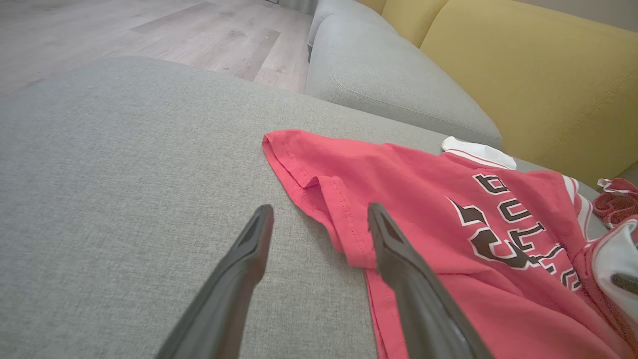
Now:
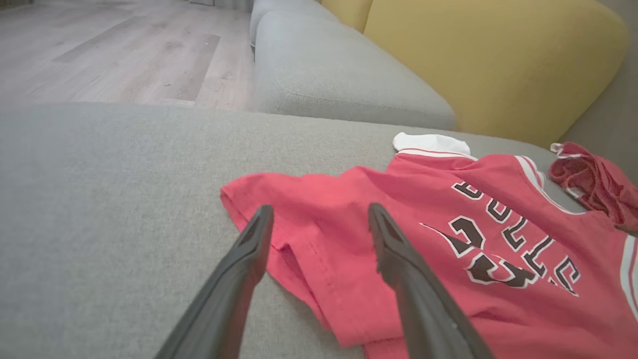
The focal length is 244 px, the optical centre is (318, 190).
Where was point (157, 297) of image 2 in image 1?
[232, 217]
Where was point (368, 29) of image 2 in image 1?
[425, 44]
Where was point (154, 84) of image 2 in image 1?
[215, 65]
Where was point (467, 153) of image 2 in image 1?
[513, 168]
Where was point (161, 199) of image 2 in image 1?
[239, 146]
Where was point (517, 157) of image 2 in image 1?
[563, 176]
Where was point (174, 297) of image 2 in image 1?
[246, 220]
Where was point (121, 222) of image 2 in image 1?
[206, 156]
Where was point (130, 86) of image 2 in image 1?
[194, 64]
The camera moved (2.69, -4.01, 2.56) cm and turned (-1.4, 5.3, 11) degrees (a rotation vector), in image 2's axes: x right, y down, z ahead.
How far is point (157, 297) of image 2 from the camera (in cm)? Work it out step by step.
Match in image 1: (232, 217)
Lens distortion: small
Without the rotation = (232, 217) rotated by (1.4, -5.3, -11) degrees = (213, 231)
Parallax in y = 231 - 297 = -66 px
Pixels from centre = 231 - 190 = 41 px
Depth = (focal length × move down - pixels from centre × move ahead) / parallax = (244 × (-4.01) - 41 × 2.56) / (-66) = (-978.44 - 104.96) / (-66) = -1083.4 / (-66) = 16.4 cm
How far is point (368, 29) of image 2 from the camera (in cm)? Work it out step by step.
Match in image 1: (425, 44)
Lens distortion: small
Without the rotation = (425, 44) rotated by (1.4, -5.3, -11) degrees = (371, 25)
Parallax in y = 25 - 29 = -4 px, too small to triangulate
Estimated depth ≈ 137.6 cm
